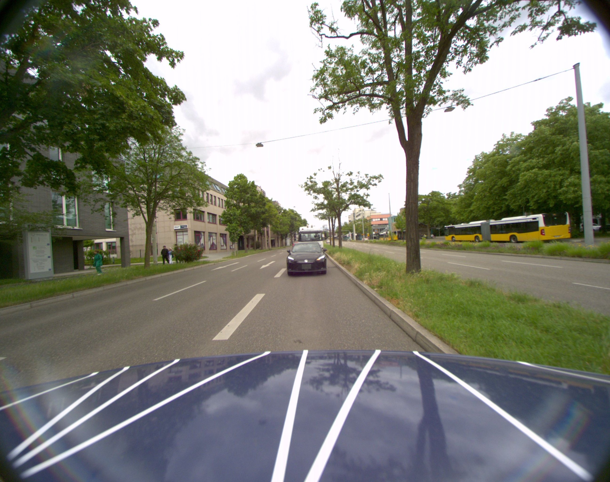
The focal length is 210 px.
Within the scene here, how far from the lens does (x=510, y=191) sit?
29279mm

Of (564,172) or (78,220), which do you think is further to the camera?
(564,172)

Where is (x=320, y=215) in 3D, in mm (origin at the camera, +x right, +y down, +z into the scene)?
(2265, -4421, 34182)

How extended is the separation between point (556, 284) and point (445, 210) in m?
55.7

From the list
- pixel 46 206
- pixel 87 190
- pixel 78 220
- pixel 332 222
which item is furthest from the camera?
pixel 332 222

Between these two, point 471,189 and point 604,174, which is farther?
point 471,189

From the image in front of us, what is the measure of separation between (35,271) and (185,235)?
2052 centimetres

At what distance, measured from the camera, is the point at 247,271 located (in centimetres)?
1271

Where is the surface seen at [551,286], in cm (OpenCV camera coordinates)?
(783, 138, 684)

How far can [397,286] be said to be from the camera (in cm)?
655

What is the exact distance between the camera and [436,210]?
58.3 meters

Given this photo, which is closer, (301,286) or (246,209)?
(301,286)

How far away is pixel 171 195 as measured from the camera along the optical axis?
12.6 meters

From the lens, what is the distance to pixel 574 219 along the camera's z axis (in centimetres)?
2367

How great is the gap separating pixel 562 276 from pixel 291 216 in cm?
6513

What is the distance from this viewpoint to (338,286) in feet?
26.6

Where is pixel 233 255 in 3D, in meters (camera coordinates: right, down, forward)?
(-10.03, 1.66, 29.55)

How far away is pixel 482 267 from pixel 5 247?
95.5ft

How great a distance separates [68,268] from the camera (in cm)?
1723

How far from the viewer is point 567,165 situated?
2232 centimetres

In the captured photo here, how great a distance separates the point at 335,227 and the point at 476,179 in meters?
26.1

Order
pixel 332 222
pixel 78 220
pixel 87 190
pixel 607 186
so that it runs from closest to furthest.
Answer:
pixel 87 190, pixel 78 220, pixel 607 186, pixel 332 222

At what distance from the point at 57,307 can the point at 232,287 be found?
4900 millimetres
